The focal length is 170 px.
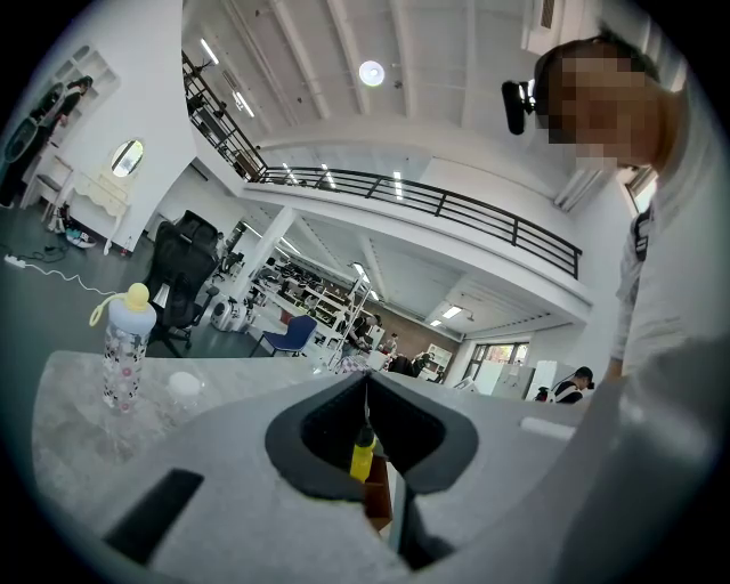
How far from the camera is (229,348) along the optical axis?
5.911 feet

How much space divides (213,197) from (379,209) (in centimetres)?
488.4

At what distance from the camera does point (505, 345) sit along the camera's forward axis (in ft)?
12.748

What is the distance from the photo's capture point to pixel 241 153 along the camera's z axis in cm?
337.8

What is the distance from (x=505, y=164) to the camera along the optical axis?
8.843ft

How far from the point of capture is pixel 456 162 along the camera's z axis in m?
3.042

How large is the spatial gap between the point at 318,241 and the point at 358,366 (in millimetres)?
3749

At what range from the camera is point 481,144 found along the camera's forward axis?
113.85 inches

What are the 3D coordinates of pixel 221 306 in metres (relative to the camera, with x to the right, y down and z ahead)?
(-2.006, 0.268, 2.003)

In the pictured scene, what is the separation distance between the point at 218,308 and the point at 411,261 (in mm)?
3528

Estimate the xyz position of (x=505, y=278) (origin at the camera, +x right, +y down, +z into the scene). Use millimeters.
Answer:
(1821, -108, 1870)

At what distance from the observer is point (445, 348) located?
194.09 inches

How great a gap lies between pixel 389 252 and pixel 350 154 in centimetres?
463.4

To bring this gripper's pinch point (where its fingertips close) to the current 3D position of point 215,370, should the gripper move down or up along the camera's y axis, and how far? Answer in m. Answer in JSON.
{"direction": "down", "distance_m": 0.214}

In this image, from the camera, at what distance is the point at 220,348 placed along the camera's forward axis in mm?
1678

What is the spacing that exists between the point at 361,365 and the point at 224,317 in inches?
86.84

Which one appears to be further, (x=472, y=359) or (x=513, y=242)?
(x=472, y=359)

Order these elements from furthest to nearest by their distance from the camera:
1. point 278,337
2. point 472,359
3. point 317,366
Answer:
point 472,359, point 278,337, point 317,366

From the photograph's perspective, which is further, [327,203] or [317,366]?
[327,203]

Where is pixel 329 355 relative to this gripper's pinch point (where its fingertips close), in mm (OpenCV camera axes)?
(-608, 1083, 2615)

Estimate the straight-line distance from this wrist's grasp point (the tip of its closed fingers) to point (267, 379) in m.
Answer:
0.667

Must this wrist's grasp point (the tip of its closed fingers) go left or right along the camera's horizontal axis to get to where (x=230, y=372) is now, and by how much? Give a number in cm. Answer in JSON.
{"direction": "left", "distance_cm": 46.3}

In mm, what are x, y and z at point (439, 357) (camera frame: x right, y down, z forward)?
(2307, 2183, 4874)

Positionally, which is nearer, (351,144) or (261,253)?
(261,253)

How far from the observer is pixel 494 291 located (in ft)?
9.182

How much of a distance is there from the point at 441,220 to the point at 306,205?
2428mm

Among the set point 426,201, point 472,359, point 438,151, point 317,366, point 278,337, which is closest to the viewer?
point 317,366
